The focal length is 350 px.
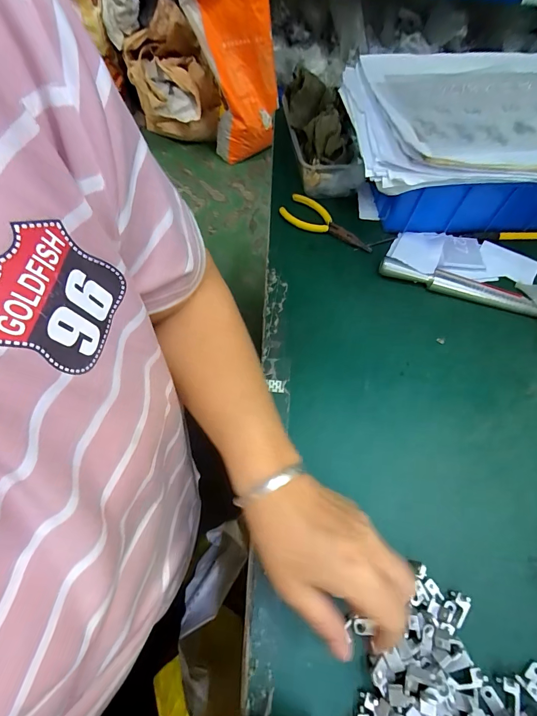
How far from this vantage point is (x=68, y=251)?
6.15 inches

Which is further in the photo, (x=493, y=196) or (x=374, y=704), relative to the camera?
(x=493, y=196)

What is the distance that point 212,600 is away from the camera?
45.3 centimetres

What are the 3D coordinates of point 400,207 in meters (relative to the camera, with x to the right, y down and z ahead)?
(0.168, -0.191, 0.437)

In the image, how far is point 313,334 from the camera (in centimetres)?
37.1

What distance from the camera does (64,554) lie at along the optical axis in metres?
0.187

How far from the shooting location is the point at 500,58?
0.426 meters

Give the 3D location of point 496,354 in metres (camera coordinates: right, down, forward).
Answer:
(0.250, -0.004, 0.375)

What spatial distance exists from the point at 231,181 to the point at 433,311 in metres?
1.699

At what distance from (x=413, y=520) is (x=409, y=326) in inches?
7.80

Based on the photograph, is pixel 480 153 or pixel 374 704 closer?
pixel 374 704

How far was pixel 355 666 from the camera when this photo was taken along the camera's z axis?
0.255 m

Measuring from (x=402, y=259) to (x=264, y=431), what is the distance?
0.931 ft

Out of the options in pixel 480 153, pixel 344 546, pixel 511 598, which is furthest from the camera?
pixel 480 153

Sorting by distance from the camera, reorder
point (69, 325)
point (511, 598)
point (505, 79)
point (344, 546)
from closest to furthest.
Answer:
point (69, 325), point (344, 546), point (511, 598), point (505, 79)

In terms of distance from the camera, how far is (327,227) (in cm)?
44.3

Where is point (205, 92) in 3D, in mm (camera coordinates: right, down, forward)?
(-348, -1470, 1920)

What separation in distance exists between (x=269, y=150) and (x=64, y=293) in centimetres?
182.5

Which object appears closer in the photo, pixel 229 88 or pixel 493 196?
pixel 493 196

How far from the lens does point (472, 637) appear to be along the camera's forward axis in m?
0.261

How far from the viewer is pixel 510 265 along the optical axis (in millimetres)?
429

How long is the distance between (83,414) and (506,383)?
15.29 inches

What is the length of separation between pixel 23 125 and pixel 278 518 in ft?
0.747
